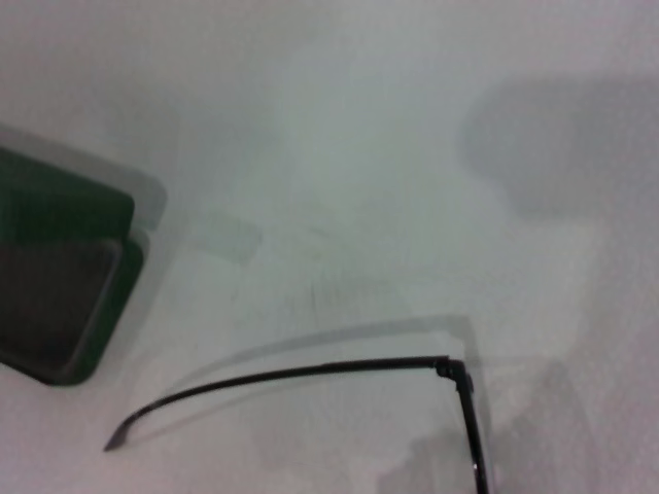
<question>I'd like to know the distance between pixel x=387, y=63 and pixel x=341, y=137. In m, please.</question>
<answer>0.037 m</answer>
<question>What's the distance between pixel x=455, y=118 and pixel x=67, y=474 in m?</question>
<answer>0.219 m</answer>
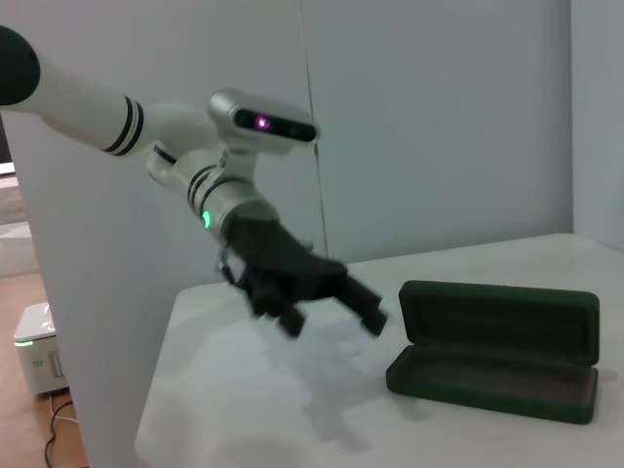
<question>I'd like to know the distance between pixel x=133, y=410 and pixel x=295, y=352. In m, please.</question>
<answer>0.351 m</answer>
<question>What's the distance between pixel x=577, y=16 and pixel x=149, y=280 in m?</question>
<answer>0.687 m</answer>
